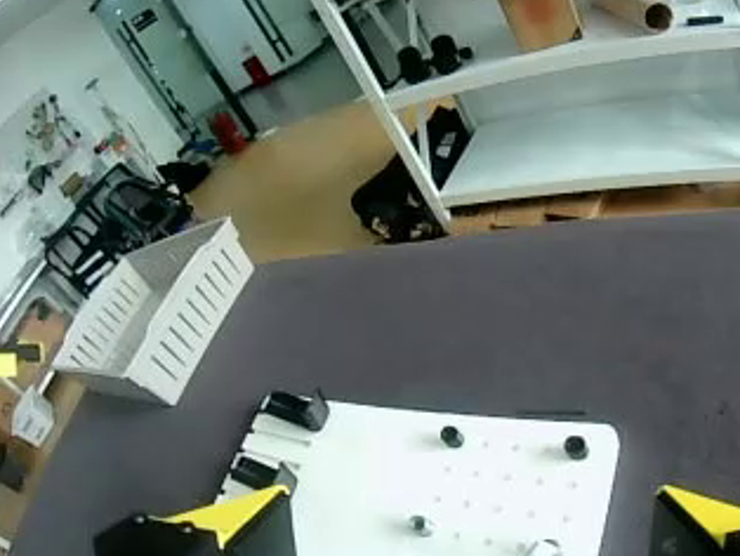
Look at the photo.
Compared with the point at (163, 434), is the point at (491, 434) farther from the camera?
a. No
b. Yes
-> a
Compared with the point at (378, 41), is the point at (686, 170) farther from the camera?
a. Yes
b. No
-> b
Compared with the point at (710, 189), is the point at (486, 265) farther from the camera?
a. Yes
b. No
-> b
What's the spatial distance between the point at (163, 434) and the point at (491, 434)?
a. 184 mm
b. 381 mm
-> b
In this picture, how far from the camera is the point at (368, 50)?
a. 3601 mm
b. 1571 mm
c. 2379 mm
d. 1038 mm
-> a
Could you tell me how far apart the point at (486, 265) and the point at (378, 41) really are?
a. 3570 mm
b. 1743 mm
-> a
